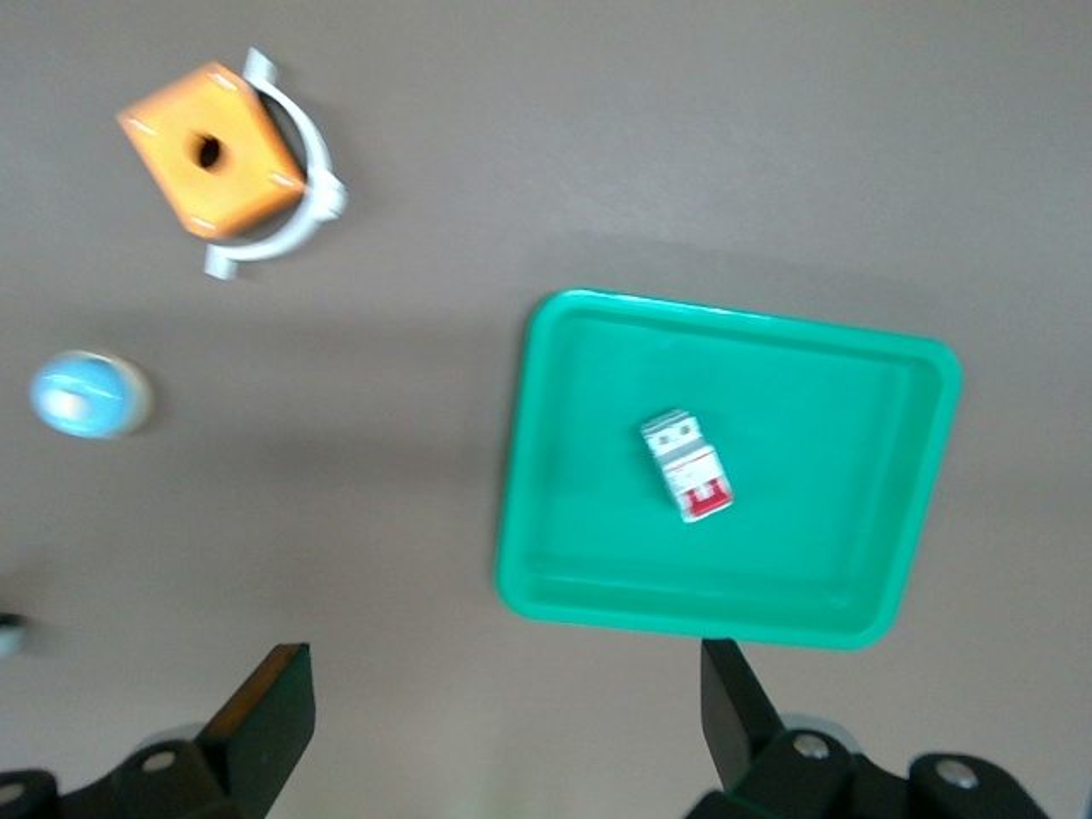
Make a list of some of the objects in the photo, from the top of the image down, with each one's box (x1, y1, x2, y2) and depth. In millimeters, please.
white curved plastic bracket: [205, 48, 346, 280]; 458 mm
green plastic tray: [497, 290, 961, 648]; 526 mm
blue round lid jar: [31, 351, 152, 439]; 458 mm

